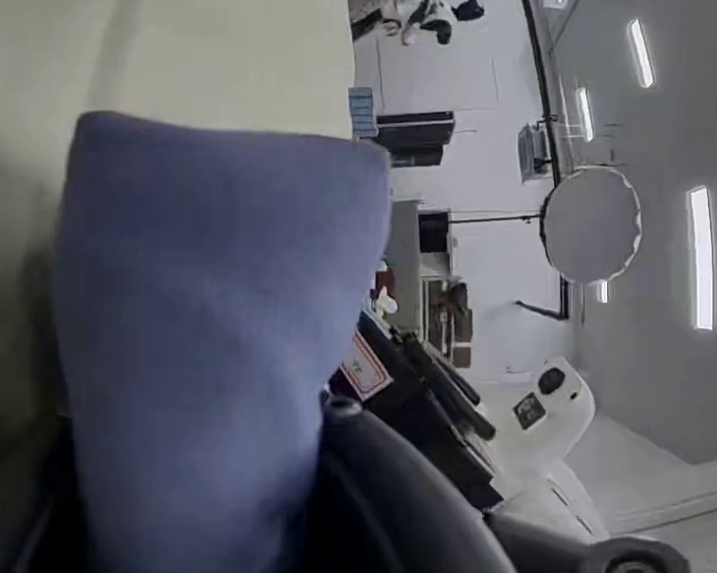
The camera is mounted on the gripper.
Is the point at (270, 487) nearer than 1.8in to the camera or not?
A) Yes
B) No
B
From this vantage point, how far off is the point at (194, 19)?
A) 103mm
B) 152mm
B
